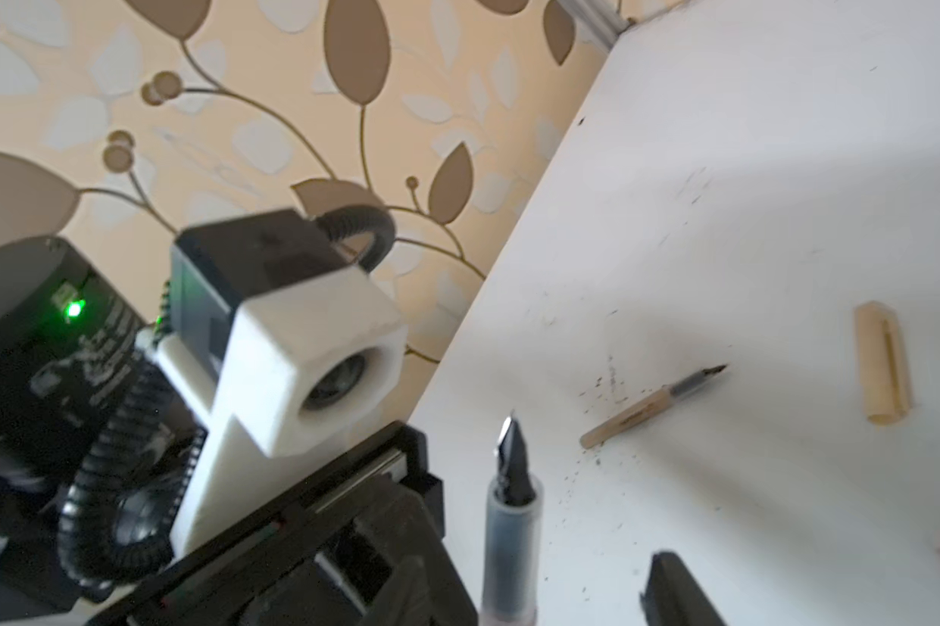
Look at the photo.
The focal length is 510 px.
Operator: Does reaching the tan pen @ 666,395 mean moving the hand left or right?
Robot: Right.
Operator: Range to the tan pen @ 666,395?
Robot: 13.2 in from the camera.
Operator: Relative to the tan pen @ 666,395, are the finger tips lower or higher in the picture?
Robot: The finger tips are lower in the picture.
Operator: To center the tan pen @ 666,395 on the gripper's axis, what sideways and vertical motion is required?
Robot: Go 3.4 in right and 4.7 in down.
